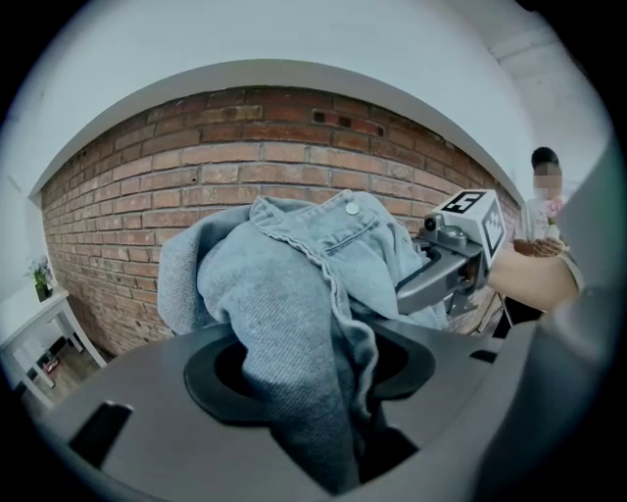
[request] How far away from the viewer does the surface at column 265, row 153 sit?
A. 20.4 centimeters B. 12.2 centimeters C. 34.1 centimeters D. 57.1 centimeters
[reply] C
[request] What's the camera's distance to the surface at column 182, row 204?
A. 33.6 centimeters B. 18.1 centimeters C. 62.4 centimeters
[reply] A
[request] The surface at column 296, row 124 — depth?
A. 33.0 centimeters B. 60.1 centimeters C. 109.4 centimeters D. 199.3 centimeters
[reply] A
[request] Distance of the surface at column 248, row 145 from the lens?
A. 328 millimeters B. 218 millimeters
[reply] A
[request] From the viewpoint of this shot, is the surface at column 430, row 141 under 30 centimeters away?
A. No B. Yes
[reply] A
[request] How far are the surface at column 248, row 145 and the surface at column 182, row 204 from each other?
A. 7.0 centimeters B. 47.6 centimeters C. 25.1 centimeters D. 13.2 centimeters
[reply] C
